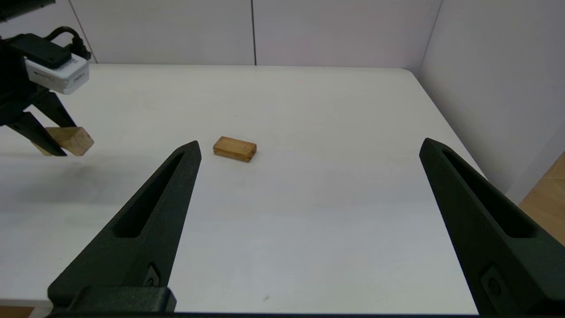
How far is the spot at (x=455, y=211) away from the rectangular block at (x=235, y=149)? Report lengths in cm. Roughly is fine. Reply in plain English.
distance from the spot at (x=455, y=211) to the rectangular block at (x=235, y=149) is roughly 33 cm
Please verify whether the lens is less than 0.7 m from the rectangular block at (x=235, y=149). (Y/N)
Y
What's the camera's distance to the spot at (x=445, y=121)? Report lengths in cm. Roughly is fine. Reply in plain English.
The distance between the lens and the spot at (x=445, y=121) is 49 cm.
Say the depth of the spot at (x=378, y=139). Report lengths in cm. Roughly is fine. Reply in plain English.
Seen from the camera, the spot at (x=378, y=139) lies at a depth of 45 cm.
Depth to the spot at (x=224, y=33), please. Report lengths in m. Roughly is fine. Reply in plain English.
The distance from the camera to the spot at (x=224, y=33) is 0.61 m.
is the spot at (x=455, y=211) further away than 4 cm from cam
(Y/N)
Y
